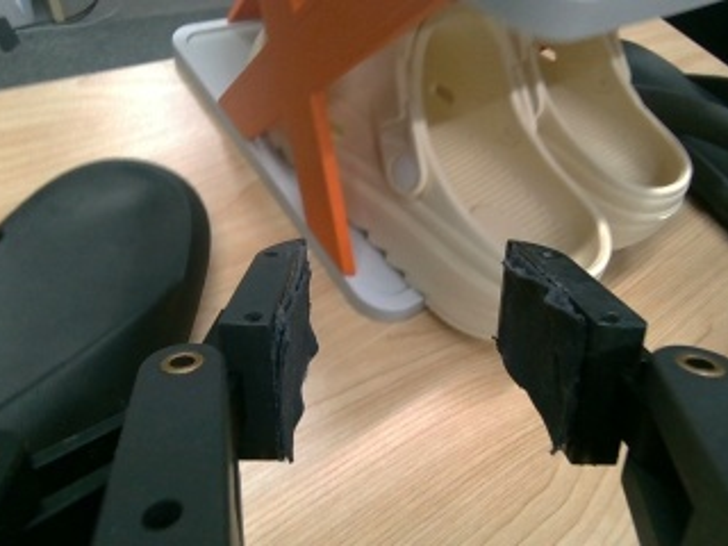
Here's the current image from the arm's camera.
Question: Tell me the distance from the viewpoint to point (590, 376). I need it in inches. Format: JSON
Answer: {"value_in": 3.0}

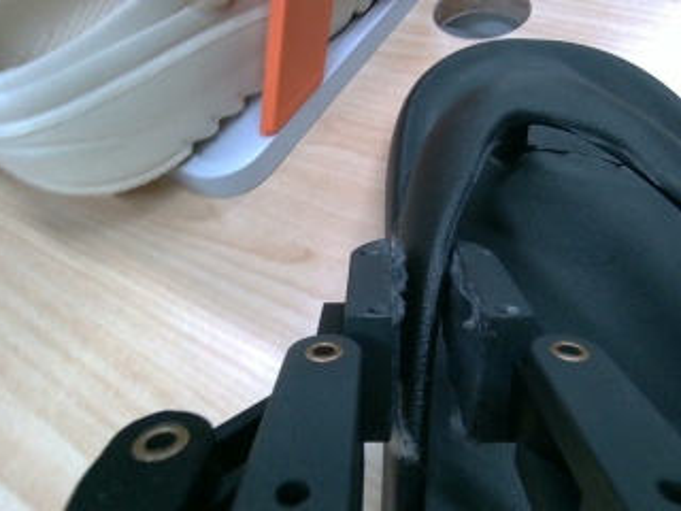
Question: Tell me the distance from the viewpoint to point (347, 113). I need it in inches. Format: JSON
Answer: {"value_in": 8.4}

